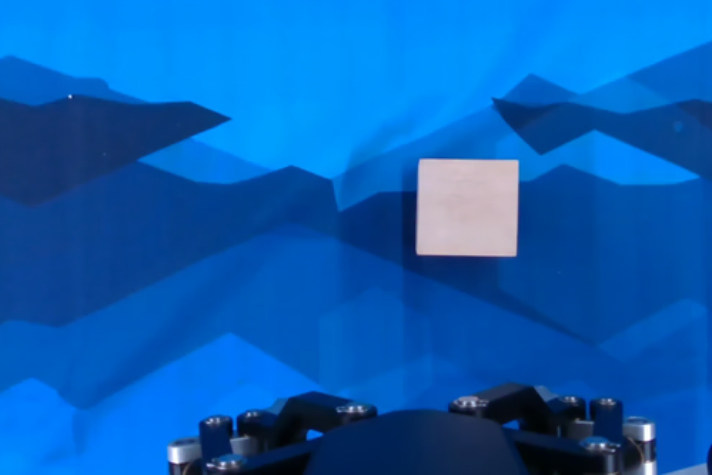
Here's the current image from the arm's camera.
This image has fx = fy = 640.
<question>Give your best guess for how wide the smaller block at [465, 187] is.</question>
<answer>0.061m</answer>
